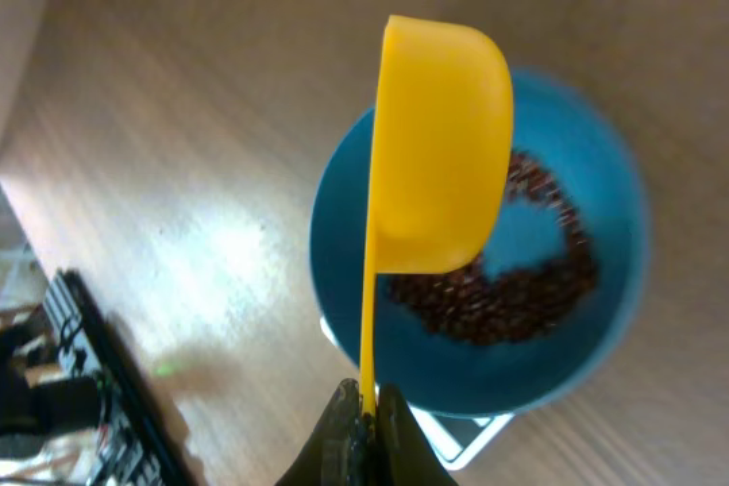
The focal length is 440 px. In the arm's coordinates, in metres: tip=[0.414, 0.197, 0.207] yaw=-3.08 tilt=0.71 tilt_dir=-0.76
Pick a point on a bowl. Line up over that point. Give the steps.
Bowl: pixel (461, 378)
Going straight down, the gripper lands at: (533, 325)
Error right in the image ≈ -0.033 m
Error up in the image ≈ -0.028 m
Image right, in the arm's axes = (cos(yaw), sin(yaw)) = (cos(-3.08), sin(-3.08)) = (-0.998, -0.062)
Image up, in the arm's axes = (-sin(yaw), cos(yaw)) = (0.062, -0.998)
Move = error right × image right + error up × image up = -0.033 × (-0.998, -0.062) + (-0.028) × (0.062, -0.998) = (0.031, 0.030) m
Goal = tip + move = (0.414, 0.197) + (0.031, 0.030) = (0.445, 0.227) m
Distance to move = √(0.031² + 0.030²) = 0.043 m
Lined up before moving (within 0.02 m)? 0.043 ≥ 0.02, so no
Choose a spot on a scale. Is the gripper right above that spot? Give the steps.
Scale: pixel (461, 436)
Going straight down, the gripper lands at: (533, 325)
Error right in the image ≈ -0.053 m
Error up in the image ≈ -0.079 m
Image right, in the arm's axes = (cos(yaw), sin(yaw)) = (cos(-3.08), sin(-3.08)) = (-0.998, -0.062)
Image up, in the arm's axes = (-sin(yaw), cos(yaw)) = (0.062, -0.998)
Move = error right × image right + error up × image up = -0.053 × (-0.998, -0.062) + (-0.079) × (0.062, -0.998) = (0.048, 0.082) m
Goal = tip + move = (0.414, 0.197) + (0.048, 0.082) = (0.462, 0.279) m
Distance to move = √(0.048² + 0.082²) = 0.095 m
Lined up (within 0.02 m)? 0.095 ≥ 0.02, so no
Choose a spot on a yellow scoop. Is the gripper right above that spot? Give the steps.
Yellow scoop: pixel (442, 135)
Going straight down, the gripper lands at: (533, 325)
Error right in the image ≈ 0.009 m (measured parallel to the ground, though from here the point appears left of the landing spot)
Error up in the image ≈ 0.063 m
Image right, in the arm's axes = (cos(yaw), sin(yaw)) = (cos(-3.08), sin(-3.08)) = (-0.998, -0.062)
Image up, in the arm's axes = (-sin(yaw), cos(yaw)) = (0.062, -0.998)
Move = error right × image right + error up × image up = 0.009 × (-0.998, -0.062) + 0.063 × (0.062, -0.998) = (-0.005, -0.063) m
Goal = tip + move = (0.414, 0.197) + (-0.005, -0.063) = (0.409, 0.134) m
Distance to move = √((-0.005)² + (-0.063)²) = 0.063 m
Lined up (within 0.02 m)? 0.063 ≥ 0.02, so no
